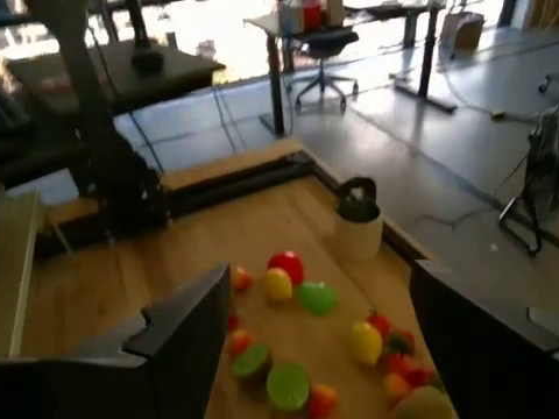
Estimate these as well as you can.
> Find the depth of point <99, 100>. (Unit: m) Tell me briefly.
Measured from the camera, point <99, 100> is 0.59m away.
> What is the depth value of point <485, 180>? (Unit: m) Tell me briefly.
Point <485, 180> is at a depth of 2.18m.
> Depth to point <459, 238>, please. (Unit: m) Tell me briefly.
The distance between the lens and point <459, 238> is 1.82m.
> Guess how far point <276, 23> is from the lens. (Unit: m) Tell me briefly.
The estimated depth of point <276, 23> from the camera is 2.37m.
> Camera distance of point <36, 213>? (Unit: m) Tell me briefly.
The camera sees point <36, 213> at a depth of 0.51m.
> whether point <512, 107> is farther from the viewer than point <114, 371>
yep
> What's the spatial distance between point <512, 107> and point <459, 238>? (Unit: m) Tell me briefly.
Straight-line distance, point <512, 107> to point <459, 238>: 1.75m.
